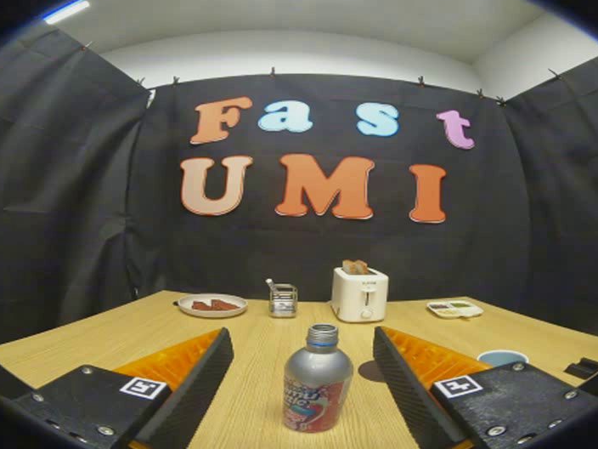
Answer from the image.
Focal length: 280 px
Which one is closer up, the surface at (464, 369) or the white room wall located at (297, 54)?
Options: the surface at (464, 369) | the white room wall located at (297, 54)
the surface at (464, 369)

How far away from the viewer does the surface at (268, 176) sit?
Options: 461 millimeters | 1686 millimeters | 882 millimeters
882 millimeters

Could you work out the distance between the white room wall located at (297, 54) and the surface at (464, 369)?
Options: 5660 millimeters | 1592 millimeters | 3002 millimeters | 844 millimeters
1592 millimeters

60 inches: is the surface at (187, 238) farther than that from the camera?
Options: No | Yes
No

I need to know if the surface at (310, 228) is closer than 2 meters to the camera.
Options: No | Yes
Yes

